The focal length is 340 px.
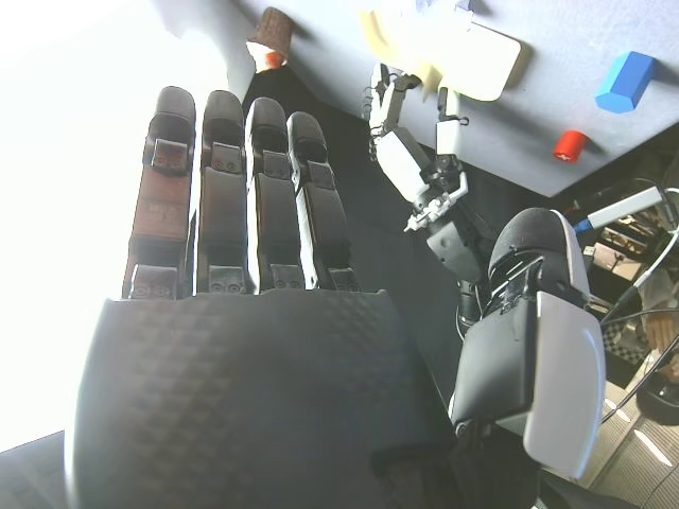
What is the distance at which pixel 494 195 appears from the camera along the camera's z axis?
0.789m

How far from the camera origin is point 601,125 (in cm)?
38.8

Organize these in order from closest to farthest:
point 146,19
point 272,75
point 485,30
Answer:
1. point 485,30
2. point 146,19
3. point 272,75

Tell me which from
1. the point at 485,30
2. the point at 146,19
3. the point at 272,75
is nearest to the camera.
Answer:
the point at 485,30

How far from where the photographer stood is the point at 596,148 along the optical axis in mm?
446

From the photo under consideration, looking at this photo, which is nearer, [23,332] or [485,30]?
[485,30]

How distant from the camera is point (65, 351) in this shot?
54.1 centimetres

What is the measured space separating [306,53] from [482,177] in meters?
0.472

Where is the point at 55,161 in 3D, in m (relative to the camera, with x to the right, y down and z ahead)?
(-0.398, -0.156, 0.449)

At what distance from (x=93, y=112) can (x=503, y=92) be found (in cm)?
56.3

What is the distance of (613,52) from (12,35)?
64.3 cm

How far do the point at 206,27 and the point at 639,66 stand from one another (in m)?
0.565

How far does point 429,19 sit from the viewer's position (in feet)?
1.132

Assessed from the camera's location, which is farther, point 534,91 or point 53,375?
point 53,375

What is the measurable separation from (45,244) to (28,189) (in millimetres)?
81

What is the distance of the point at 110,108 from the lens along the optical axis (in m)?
0.474

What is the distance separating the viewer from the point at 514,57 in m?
0.346

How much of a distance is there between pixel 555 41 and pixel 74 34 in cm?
56.4

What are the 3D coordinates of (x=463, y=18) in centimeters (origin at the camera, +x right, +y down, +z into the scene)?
(12.0, -25.0, 31.9)

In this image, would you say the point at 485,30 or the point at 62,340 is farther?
the point at 62,340

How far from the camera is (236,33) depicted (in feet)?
1.793

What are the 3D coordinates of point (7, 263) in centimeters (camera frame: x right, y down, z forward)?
(-46.1, -1.4, 44.1)

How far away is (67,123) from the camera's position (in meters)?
0.443
